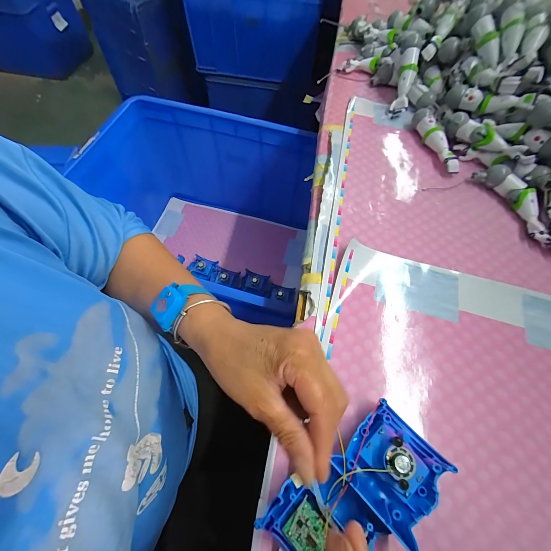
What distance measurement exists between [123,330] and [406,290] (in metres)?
0.333

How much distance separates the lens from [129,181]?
0.776 m

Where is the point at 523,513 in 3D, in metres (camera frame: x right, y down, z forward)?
(0.237, 0.227, 0.247)

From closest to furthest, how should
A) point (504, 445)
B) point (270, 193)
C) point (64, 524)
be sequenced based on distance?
point (64, 524), point (504, 445), point (270, 193)

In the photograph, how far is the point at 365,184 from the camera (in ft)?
1.454

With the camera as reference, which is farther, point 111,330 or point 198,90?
point 198,90

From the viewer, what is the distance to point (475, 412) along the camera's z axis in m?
0.285

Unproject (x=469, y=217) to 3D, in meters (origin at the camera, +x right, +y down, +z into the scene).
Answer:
(0.303, -0.091, 0.414)

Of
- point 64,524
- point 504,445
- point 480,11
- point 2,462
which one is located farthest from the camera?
point 480,11

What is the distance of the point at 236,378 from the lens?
0.194 meters

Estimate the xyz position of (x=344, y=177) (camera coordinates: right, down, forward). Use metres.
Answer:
(0.117, -0.164, 0.449)

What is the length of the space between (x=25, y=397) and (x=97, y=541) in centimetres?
11.7

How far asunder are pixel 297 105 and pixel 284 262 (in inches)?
32.50

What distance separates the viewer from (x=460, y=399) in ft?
0.959

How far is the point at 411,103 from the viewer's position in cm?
53.2

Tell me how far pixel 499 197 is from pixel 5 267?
0.604 m

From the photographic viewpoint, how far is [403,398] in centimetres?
29.3

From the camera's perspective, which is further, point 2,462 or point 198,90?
point 198,90

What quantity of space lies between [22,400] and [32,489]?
56 mm

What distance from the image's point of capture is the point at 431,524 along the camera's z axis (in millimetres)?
243

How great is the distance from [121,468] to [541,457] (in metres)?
0.405

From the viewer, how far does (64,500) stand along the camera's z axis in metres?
0.170
